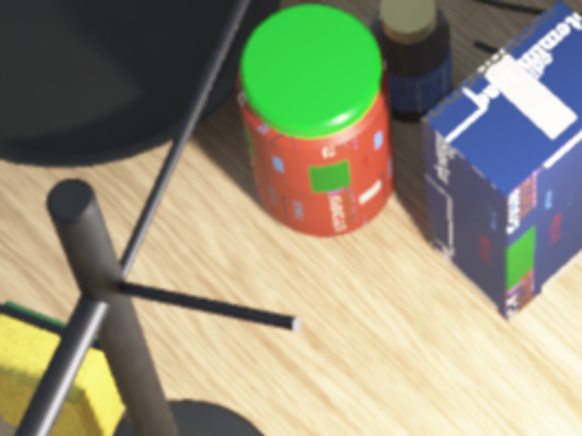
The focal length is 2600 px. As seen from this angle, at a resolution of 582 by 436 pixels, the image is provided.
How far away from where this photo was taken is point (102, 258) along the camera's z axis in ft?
3.501

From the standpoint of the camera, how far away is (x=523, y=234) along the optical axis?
1.336 metres

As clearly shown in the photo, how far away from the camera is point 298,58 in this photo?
1.346 metres

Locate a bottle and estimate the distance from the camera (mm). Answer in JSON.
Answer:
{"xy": [413, 51], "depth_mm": 1414}

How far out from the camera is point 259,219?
146.8 cm

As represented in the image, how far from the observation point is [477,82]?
130.4cm

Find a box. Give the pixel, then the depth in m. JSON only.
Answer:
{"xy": [534, 159], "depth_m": 1.285}

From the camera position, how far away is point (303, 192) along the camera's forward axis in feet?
4.594

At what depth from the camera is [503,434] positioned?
4.616 ft
